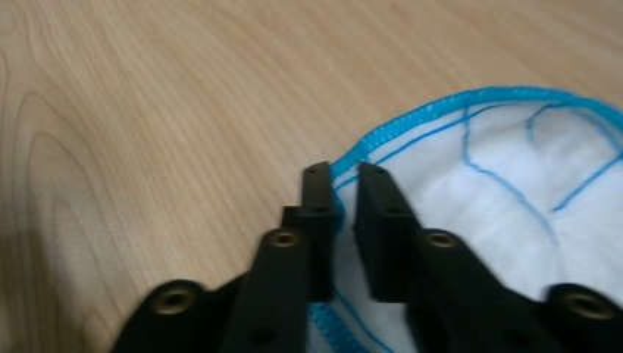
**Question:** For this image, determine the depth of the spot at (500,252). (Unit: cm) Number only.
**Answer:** 13.2

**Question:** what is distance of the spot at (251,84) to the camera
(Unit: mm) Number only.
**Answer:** 173

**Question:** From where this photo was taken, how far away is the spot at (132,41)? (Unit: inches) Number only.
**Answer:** 7.2

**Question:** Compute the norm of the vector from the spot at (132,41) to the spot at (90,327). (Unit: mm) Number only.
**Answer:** 151

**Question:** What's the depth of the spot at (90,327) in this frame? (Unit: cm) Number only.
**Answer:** 10.8

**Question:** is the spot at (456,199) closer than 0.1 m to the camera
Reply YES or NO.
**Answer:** NO

